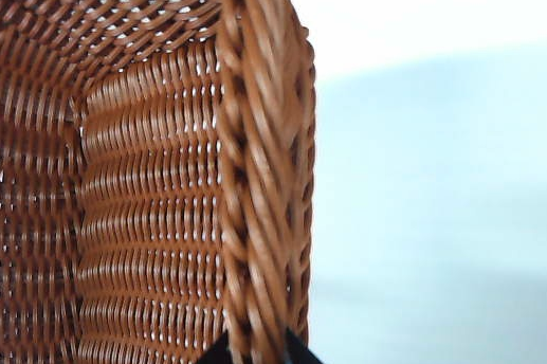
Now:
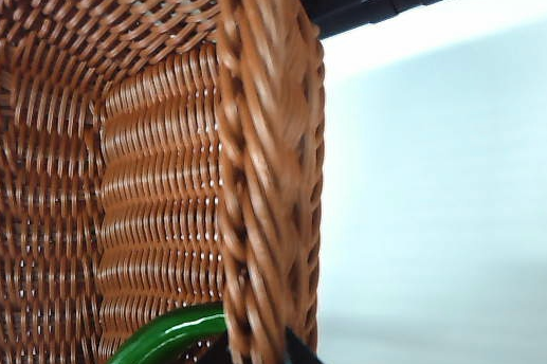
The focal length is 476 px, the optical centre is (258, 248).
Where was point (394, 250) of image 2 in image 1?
[414, 198]
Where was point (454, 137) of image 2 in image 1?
[498, 83]
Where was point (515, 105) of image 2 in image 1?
out of view
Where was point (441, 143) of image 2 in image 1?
[483, 88]
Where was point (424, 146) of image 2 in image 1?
[463, 89]
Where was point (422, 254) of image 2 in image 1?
[446, 206]
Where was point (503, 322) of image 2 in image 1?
[527, 285]
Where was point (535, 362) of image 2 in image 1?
out of view
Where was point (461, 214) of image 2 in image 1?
[496, 167]
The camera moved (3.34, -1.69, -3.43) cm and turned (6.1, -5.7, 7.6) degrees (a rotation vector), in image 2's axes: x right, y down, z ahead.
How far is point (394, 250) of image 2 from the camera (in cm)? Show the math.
Match in image 1: (414, 198)
Lens distortion: small
Corrected for the turn = (414, 198) rotated by (-6.1, 5.7, -7.6) degrees = (462, 224)
Shift in x = 462 - 394 = 68 px
Pixels from centre = 462 - 258 = 204 px
Depth = (focal length · move right - pixels from centre · move ahead) / shift = (476 · 3.34 - 204 · (-3.43)) / 68 = (1589.84 - (-699.72)) / 68 = 2289.56 / 68 = 33.7 cm
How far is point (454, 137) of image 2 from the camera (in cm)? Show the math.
Match in image 1: (498, 83)
Lens distortion: small
Corrected for the turn = (498, 83) rotated by (-6.1, 5.7, -7.6) degrees = (529, 97)
Shift in x = 529 - 454 = 75 px
Pixels from centre = 529 - 258 = 271 px
Depth = (focal length · move right - pixels from centre · move ahead) / shift = (476 · 3.34 - 271 · (-3.43)) / 75 = (1589.84 - (-929.53)) / 75 = 2519.37 / 75 = 33.6 cm
